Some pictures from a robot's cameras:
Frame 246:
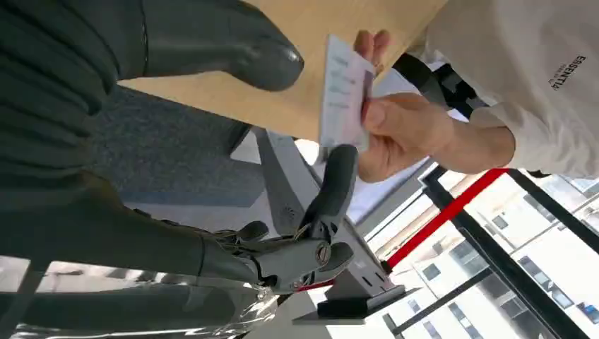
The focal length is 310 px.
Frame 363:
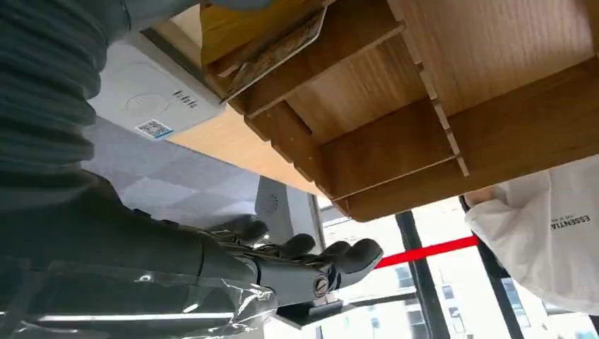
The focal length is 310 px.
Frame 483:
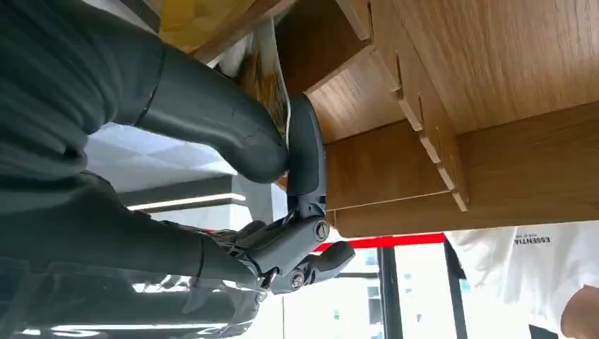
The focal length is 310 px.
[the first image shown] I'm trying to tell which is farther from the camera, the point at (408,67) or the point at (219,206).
the point at (219,206)

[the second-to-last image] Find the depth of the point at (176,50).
0.22 m

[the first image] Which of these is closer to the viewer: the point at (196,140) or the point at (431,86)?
the point at (431,86)

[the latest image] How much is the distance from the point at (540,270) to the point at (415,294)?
2.62 m

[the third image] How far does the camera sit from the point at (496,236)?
0.81 m

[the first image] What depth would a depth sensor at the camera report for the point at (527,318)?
2.64 m

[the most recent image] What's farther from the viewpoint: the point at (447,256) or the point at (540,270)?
the point at (447,256)

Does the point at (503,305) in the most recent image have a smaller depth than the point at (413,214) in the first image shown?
yes

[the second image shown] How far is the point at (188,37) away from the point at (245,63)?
0.09 m

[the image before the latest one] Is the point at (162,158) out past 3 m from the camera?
no

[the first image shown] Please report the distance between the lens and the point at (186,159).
1.50 m

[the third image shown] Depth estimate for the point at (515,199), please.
0.21 m

